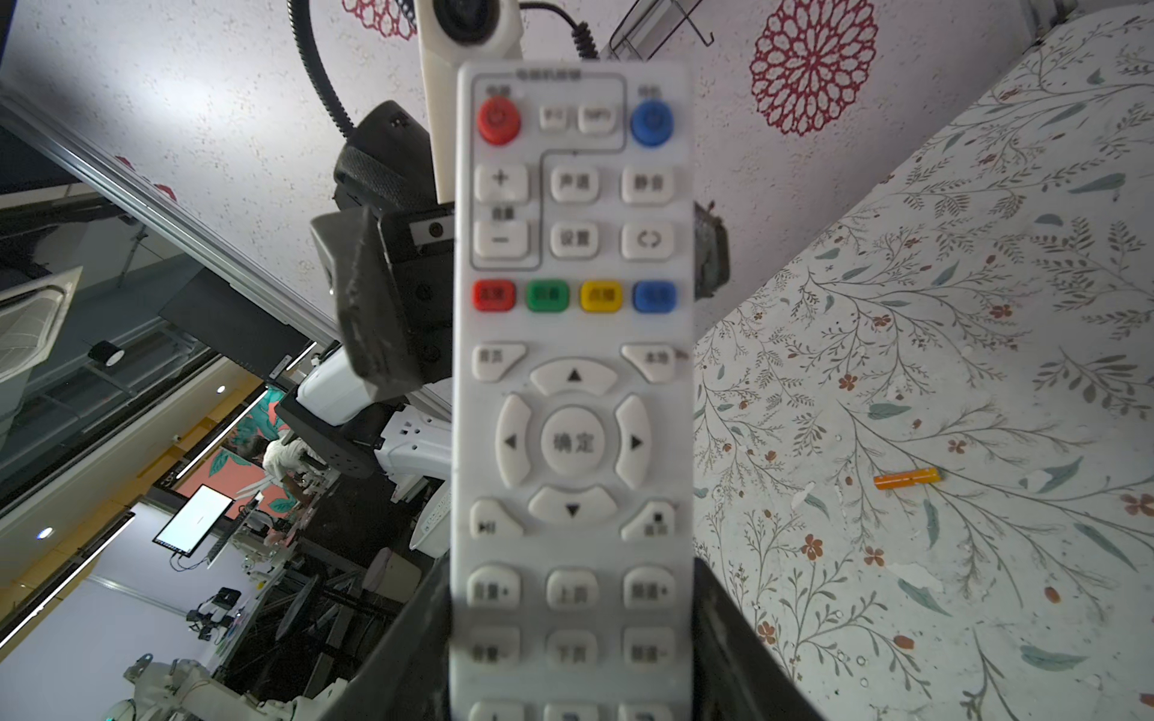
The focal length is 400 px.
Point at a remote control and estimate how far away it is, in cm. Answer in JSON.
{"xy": [571, 562], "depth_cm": 7.7}
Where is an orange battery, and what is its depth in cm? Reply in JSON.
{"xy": [903, 479], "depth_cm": 32.1}
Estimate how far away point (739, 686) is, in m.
0.063
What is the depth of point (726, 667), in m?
0.068
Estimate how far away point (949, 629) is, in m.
0.261
